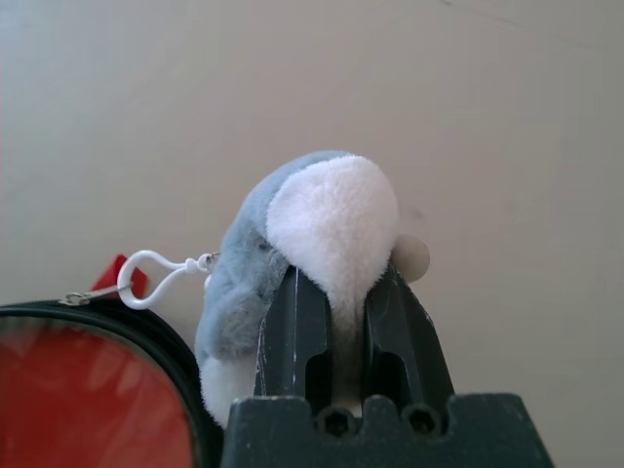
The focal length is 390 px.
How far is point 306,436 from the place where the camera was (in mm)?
55

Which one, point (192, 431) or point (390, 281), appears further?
point (192, 431)

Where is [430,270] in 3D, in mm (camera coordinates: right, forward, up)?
(67, 207, -20)

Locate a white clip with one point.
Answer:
(147, 278)

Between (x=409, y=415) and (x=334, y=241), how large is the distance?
0.145ft

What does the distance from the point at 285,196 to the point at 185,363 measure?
114 mm

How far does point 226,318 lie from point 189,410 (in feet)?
0.26

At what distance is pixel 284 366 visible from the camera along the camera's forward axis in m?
0.08

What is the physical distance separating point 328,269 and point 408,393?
33mm

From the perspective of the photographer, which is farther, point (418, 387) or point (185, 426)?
point (185, 426)

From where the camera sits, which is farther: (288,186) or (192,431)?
(192,431)

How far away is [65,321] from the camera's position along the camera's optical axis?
189mm

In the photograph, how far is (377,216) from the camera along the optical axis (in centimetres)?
10.0

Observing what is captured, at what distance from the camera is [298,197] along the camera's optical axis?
0.10 meters

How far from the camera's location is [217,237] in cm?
22.7

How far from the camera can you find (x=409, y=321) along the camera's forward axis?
0.09 meters

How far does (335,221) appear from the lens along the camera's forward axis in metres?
0.10

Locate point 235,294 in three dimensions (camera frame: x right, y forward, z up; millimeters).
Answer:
(-20, 108, -17)
